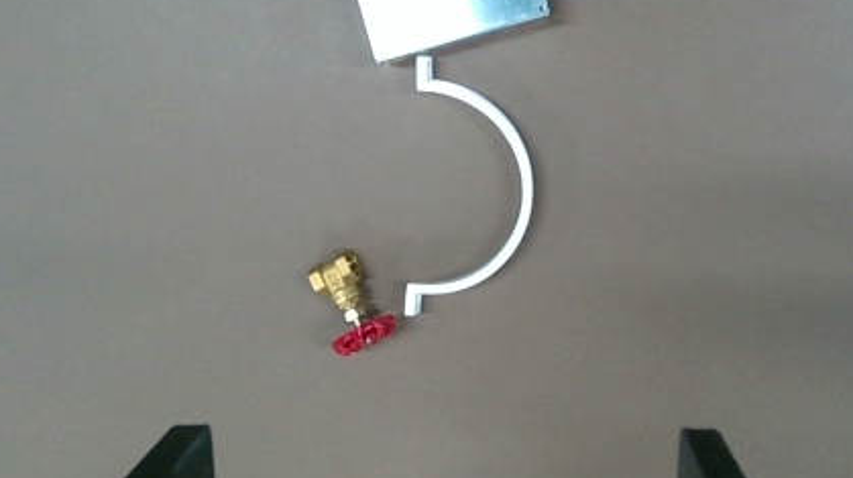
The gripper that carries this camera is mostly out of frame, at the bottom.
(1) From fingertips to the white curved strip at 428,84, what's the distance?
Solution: approx 44.2 centimeters
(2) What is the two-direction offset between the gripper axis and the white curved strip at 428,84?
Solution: left 4.0 centimeters and up 9.1 centimeters
